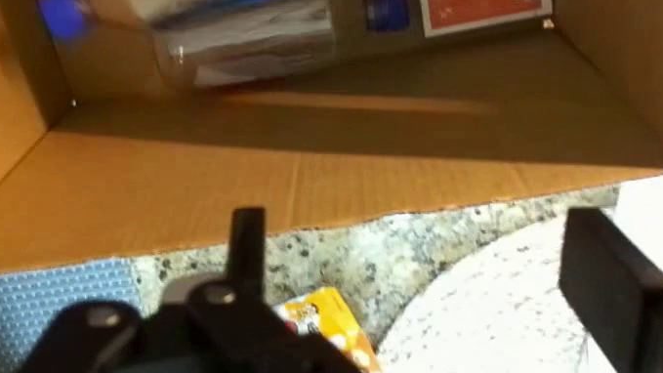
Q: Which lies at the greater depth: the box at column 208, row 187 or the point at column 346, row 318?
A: the point at column 346, row 318
